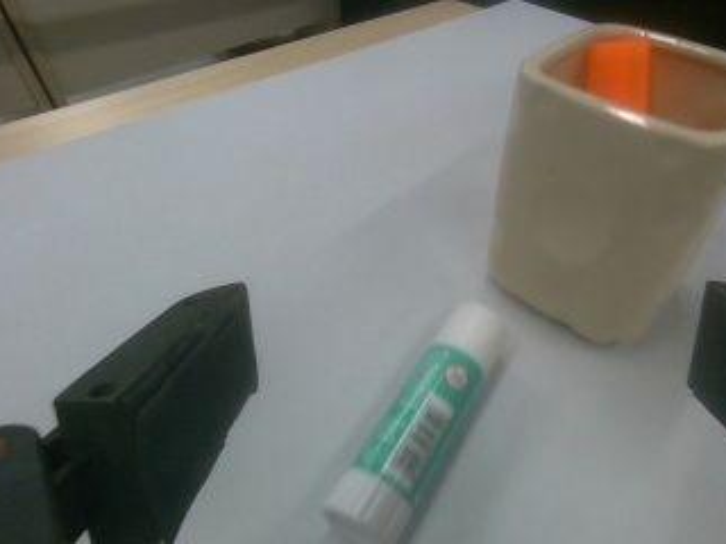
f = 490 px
**Question:** Looking at this picture, how long is the beige square cup? A rough figure will do.
**Answer:** 5 in

**Question:** How wide is the beige square cup, so I know how far to open the claw? A rough figure will do.
**Answer:** 3 in

**Question:** Estimate the true distance between the glue stick located at (380, 493) and the beige square cup located at (586, 200). A rough figure will do.
**Answer:** 5 in

**Question:** Between the beige square cup and the glue stick, what's closest to the camera?
**Answer:** the glue stick

